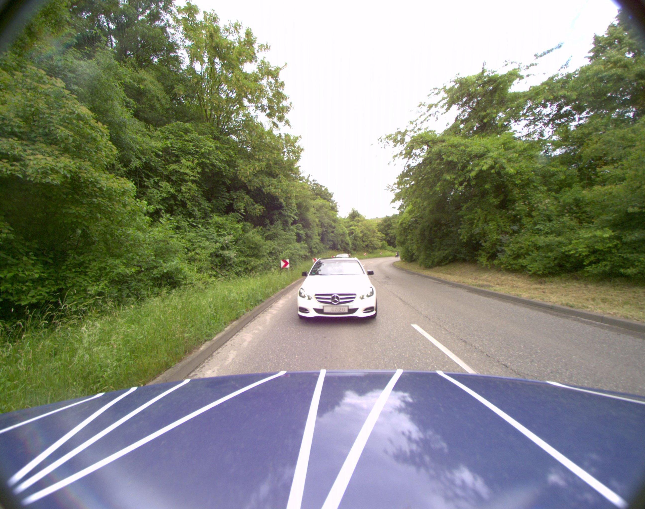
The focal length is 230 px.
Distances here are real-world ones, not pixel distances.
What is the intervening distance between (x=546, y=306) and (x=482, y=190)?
19.1ft

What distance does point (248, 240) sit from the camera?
38.9 ft

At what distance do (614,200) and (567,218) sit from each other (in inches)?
121

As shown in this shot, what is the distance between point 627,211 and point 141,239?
11.8 meters

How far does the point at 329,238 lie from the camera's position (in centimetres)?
3890

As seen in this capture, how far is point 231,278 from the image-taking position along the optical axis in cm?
1020

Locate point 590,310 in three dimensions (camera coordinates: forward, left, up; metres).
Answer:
(5.36, -6.31, -1.27)

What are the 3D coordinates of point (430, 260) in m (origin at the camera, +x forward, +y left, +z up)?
(17.83, -8.39, -0.25)

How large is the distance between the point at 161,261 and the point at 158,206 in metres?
2.20

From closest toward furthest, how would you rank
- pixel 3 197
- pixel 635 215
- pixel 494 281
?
pixel 3 197 → pixel 635 215 → pixel 494 281

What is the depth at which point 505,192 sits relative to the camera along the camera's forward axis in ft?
31.6

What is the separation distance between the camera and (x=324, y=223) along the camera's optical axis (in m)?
34.3

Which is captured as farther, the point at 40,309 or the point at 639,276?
the point at 639,276

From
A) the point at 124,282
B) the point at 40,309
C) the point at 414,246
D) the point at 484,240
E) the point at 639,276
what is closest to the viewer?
the point at 40,309

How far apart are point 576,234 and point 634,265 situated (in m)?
1.89

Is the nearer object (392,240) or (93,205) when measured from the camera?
(93,205)

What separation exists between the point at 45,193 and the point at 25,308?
184 centimetres

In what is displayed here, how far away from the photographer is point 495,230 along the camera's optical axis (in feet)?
32.8

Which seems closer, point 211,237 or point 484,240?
point 211,237

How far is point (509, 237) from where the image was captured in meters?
9.91

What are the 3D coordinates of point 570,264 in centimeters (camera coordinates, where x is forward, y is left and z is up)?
(717, -782, -23)

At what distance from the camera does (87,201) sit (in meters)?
3.50

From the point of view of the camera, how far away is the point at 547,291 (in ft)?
24.3
